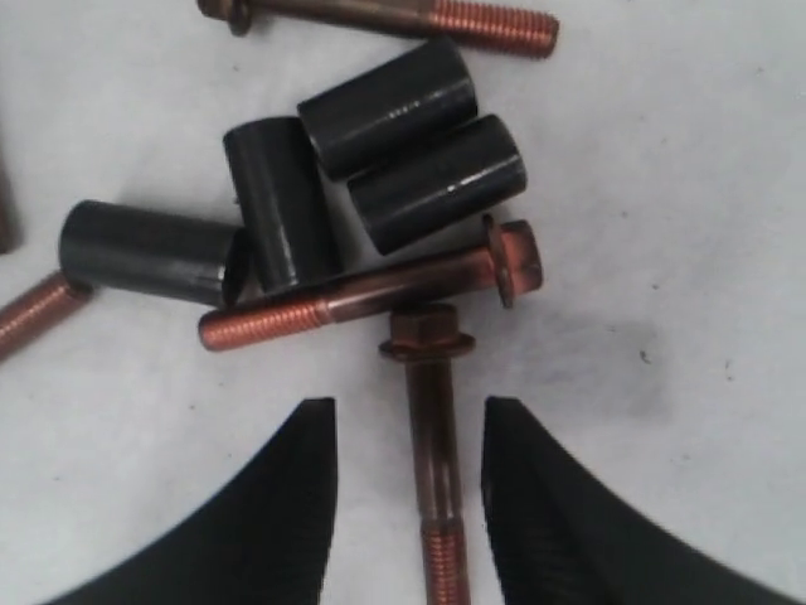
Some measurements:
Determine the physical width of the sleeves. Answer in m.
0.015 m
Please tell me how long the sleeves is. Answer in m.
0.035 m
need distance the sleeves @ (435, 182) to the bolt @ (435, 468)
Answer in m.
0.061 m
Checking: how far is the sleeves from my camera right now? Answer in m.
0.127 m
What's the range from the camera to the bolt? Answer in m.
0.135 m
